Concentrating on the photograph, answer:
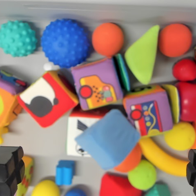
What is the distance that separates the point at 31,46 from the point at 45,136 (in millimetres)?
199

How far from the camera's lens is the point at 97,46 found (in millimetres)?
382

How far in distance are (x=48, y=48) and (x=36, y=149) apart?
24.3 cm

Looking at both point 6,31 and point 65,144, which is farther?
point 65,144

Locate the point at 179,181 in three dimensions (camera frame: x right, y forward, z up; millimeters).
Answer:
(190, 476, -194)

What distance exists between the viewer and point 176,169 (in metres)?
0.436

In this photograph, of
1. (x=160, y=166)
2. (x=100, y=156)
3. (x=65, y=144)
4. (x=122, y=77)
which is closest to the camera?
(x=100, y=156)

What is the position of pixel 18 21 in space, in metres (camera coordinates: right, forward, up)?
(-0.149, 0.400, 0.144)

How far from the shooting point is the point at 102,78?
359 mm

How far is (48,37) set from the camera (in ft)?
1.201

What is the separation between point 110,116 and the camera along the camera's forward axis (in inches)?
13.97

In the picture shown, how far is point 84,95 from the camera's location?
1.208ft

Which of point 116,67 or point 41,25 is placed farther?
point 41,25

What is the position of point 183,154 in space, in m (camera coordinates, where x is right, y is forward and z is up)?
(0.192, 0.460, -0.128)

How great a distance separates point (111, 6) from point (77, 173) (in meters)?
0.370

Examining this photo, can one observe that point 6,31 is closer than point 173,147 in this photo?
Yes

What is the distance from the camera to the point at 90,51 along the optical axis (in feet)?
1.397

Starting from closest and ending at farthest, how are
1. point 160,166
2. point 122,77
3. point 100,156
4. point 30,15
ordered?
1. point 100,156
2. point 122,77
3. point 30,15
4. point 160,166

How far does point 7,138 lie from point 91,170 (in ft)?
0.679

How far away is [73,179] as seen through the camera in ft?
1.631

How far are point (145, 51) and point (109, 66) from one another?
2.61 inches

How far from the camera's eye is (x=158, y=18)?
364mm

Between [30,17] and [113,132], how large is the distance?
27.7 cm
